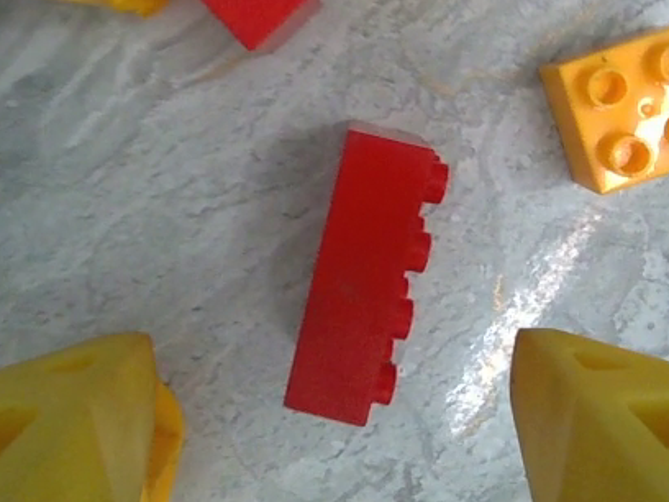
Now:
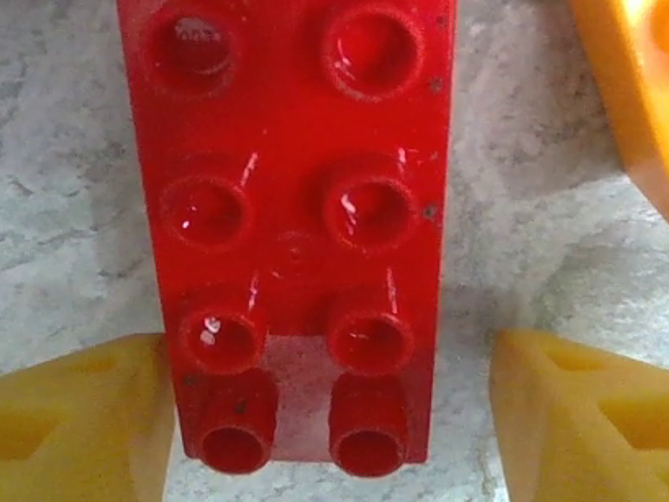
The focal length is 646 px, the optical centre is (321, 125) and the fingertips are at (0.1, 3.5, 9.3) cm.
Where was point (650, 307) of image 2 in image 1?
[590, 270]
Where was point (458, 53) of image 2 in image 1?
[492, 108]
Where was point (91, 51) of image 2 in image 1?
[313, 87]
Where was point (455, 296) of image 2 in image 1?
[481, 249]
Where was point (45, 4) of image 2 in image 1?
[296, 61]
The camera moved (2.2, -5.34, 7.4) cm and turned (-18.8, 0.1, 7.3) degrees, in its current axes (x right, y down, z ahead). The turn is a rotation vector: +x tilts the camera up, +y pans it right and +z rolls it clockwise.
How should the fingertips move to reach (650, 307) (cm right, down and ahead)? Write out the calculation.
Match in image 1: (590, 270)
Lens distortion: small
With the camera's turn undone = (590, 270) rotated by (18.8, -0.1, -7.3) degrees = (588, 21)
Parallax in y = 21 - 307 = -286 px
Pixels from centre = 21 - 125 = -104 px
Depth = (focal length × move down - pixels from centre × move ahead) / parallax = (646 × (-5.34) - (-104) × 7.4) / (-286) = (-3449.64 - (-769.6)) / (-286) = -2680.04 / (-286) = 9.4 cm
Right of the camera = (x - centre x) × depth / focal length = (650 - 321) × 9.4 / 646 = 4.8 cm
Down from the camera = (y - centre y) × depth / focal length = (307 - 125) × 9.4 / 646 = 2.6 cm
From the fingertips = (right, down, depth) - fingertips = (4.8, 2.6, 9.4) - (0.1, 3.5, 9.3) = (4.7, -0.9, 0.1) cm
Between the fingers? maybe
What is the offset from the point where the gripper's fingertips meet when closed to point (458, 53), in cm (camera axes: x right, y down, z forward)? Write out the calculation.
Match in image 1: (492, 108)
Lens distortion: small
With the camera's turn undone = (492, 108) rotated by (18.8, -0.1, -7.3) degrees = (485, -137)
Parallax in y = -137 - 53 = -190 px
Pixels from centre = -137 - 125 = -262 px
Depth = (focal length × move down - pixels from centre × move ahead) / parallax = (646 × (-5.34) - (-262) × 7.4) / (-190) = (-3449.64 - (-1938.8)) / (-190) = -1510.84 / (-190) = 8.0 cm
Right of the camera = (x - centre x) × depth / focal length = (458 - 321) × 8.0 / 646 = 1.7 cm
Down from the camera = (y - centre y) × depth / focal length = (53 - 125) × 8.0 / 646 = -0.9 cm
From the fingertips = (right, down, depth) - fingertips = (1.7, -0.9, 8.0) - (0.1, 3.5, 9.3) = (1.6, -4.4, -1.3) cm
Between the fingers? no
